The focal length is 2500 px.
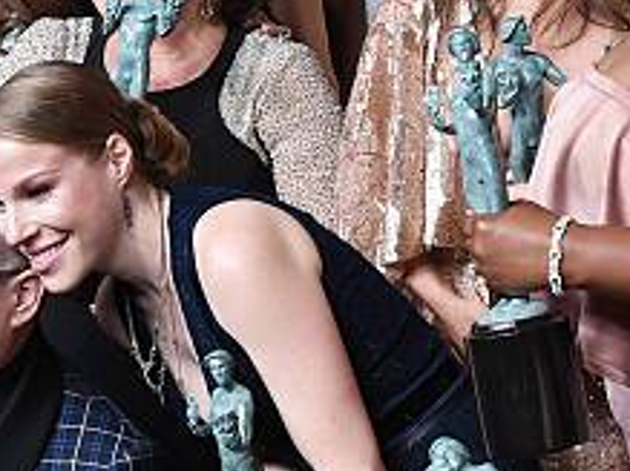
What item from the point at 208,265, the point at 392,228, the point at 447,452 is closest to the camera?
the point at 447,452

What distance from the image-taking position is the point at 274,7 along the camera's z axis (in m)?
3.14

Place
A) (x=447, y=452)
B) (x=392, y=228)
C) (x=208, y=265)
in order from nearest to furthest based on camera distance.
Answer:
(x=447, y=452) < (x=208, y=265) < (x=392, y=228)

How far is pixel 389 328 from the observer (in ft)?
7.83

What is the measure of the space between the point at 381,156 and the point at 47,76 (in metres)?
0.54

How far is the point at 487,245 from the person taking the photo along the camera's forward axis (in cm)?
214

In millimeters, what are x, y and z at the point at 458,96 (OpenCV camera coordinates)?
(122, -118, 2119)

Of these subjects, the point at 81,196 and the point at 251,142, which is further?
the point at 251,142

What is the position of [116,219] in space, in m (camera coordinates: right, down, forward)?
(-0.19, -0.02, 2.40)

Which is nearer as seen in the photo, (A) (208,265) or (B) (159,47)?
(A) (208,265)

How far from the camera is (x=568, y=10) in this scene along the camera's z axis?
9.35ft

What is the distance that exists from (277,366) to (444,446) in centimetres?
38

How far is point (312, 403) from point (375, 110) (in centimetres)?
66

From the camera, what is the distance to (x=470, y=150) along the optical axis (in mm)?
2122

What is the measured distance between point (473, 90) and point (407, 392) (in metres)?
0.40

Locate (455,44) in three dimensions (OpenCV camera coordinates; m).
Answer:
(0.12, -0.16, 2.15)

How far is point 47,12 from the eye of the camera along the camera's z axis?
3244 mm

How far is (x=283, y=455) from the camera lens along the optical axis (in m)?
2.40

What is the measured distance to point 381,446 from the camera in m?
2.40

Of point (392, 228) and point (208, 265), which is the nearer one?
point (208, 265)

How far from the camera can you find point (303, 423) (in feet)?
7.55

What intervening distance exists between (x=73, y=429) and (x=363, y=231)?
513mm

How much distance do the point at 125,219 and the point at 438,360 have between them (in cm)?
34
